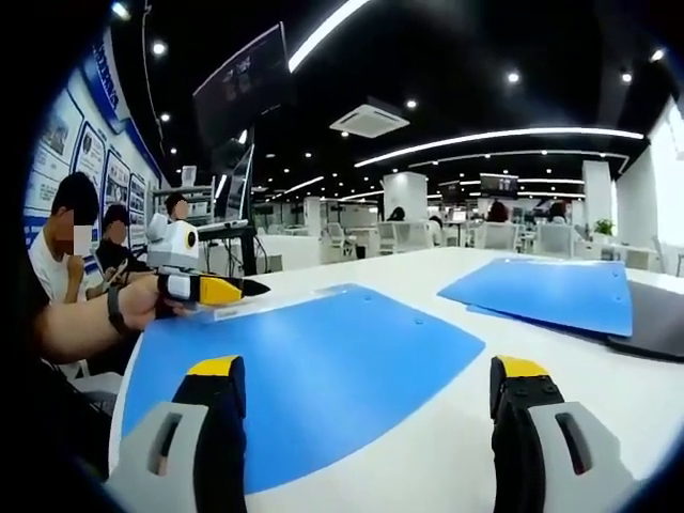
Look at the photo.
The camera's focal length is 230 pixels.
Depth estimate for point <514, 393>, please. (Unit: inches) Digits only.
2.4
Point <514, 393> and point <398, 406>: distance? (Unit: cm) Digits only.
9.2
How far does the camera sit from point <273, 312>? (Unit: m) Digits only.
0.266
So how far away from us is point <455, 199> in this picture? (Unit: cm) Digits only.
347.5
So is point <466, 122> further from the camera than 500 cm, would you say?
No.
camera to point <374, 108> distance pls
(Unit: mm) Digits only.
2643
